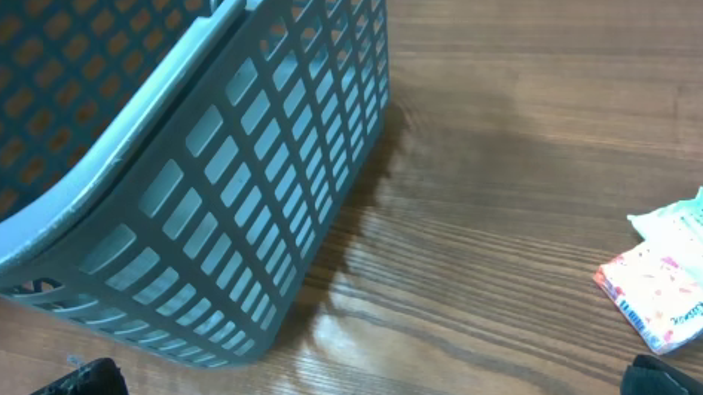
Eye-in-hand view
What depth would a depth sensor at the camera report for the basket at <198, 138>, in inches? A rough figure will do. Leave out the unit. 9
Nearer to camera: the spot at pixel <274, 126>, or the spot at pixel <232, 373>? spot at pixel <274, 126>
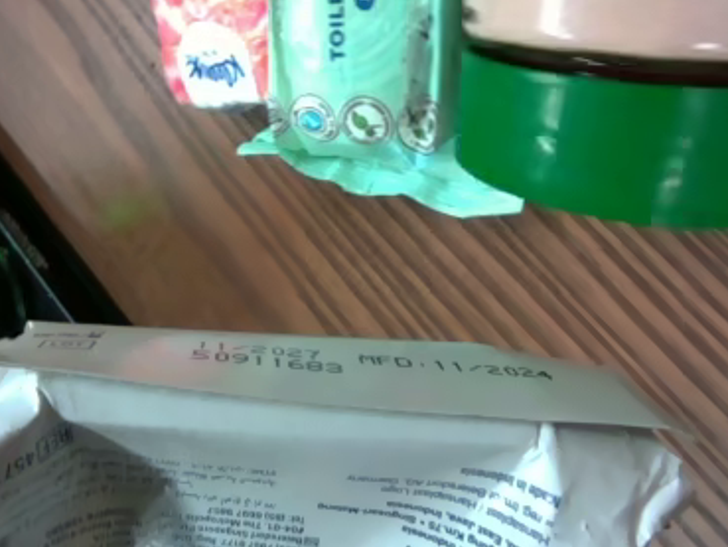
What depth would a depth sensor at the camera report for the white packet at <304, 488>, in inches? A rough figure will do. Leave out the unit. 3
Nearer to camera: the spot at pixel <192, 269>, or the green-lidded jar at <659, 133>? green-lidded jar at <659, 133>
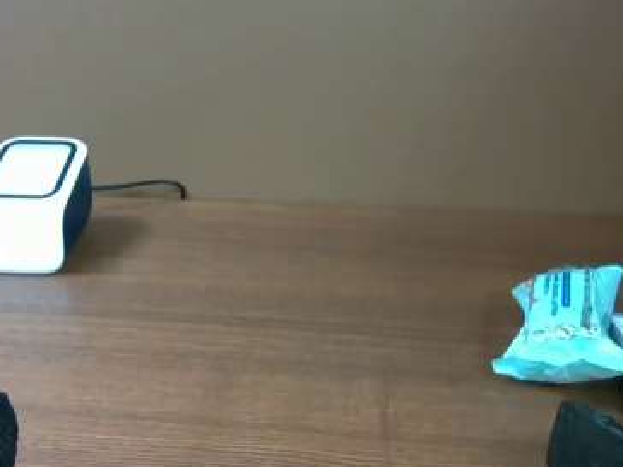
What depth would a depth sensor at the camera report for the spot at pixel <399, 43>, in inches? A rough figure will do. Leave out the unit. 22
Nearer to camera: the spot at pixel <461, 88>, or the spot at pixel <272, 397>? spot at pixel <272, 397>
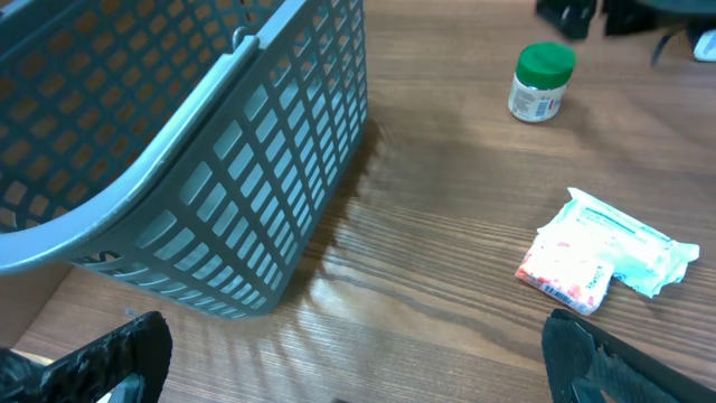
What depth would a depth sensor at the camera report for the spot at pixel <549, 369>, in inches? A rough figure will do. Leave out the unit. 4
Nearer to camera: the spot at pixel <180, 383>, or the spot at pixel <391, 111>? spot at pixel <180, 383>
